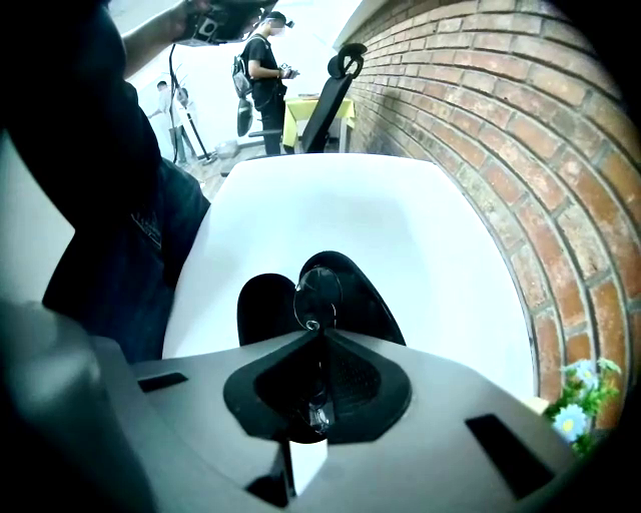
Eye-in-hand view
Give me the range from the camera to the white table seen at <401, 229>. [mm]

231 mm

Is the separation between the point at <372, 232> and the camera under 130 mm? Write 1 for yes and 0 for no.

0

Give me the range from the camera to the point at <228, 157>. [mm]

1911 mm

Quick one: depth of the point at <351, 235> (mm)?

225 mm

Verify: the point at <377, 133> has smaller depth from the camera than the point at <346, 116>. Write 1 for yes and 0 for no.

1

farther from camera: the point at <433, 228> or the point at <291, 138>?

the point at <291, 138>

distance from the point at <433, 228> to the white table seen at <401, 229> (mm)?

69 mm

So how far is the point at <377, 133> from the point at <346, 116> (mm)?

717 mm

